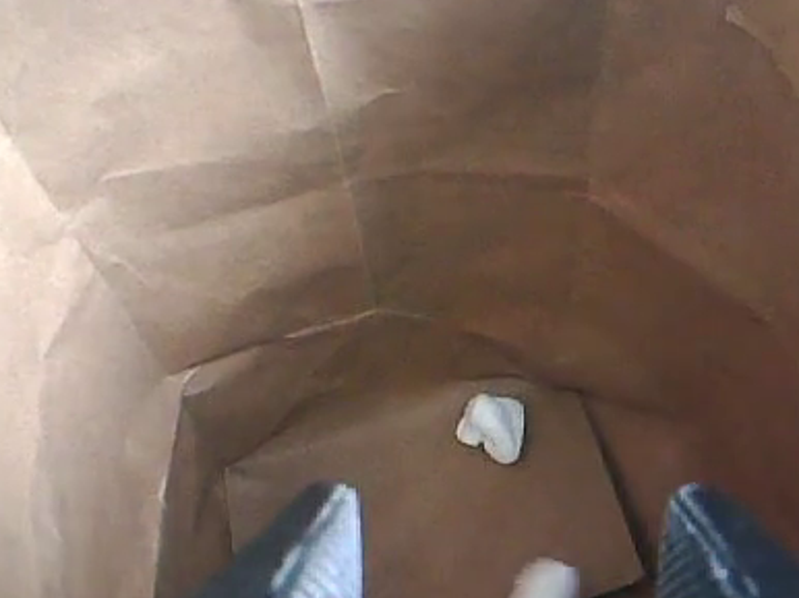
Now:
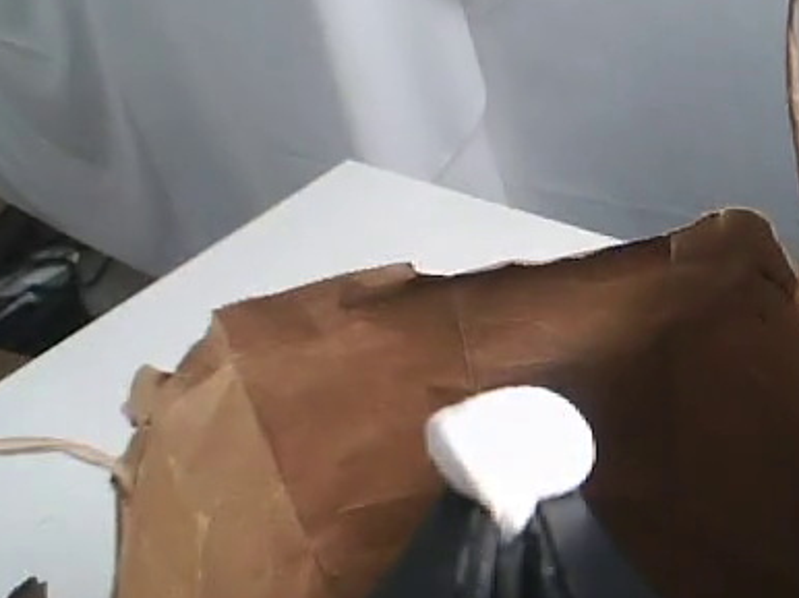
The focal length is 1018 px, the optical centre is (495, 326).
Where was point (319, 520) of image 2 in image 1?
[76, 189]
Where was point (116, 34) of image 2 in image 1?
out of view
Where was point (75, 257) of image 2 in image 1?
out of view
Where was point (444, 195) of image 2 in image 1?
out of view
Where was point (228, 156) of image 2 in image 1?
out of view
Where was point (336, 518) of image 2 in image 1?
[103, 186]
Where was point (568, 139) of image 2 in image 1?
out of view
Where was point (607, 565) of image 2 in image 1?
on the gripper
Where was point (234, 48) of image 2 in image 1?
out of view
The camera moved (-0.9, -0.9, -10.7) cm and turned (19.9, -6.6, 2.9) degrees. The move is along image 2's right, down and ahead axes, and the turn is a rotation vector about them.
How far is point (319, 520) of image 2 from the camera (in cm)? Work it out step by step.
Match in image 1: (76, 189)
Lens distortion: small
With the camera's turn undone = (76, 189) rotated by (-19.9, 6.6, -2.9) degrees = (205, 564)
Shift in x = 205 - 319 = -114 px
Pixels from centre = 205 - 495 = -290 px
Depth = (focal length * move right - pixels from centre * move ahead) / shift = (1018 * (-0.9) - (-290) * (-10.7)) / (-114) = (-916.2 - 3103) / (-114) = -4019.2 / (-114) = 35.3 cm
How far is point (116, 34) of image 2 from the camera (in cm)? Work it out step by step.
Match in image 1: out of view, so can't triangulate
Depth by eye ≈ 155.6 cm
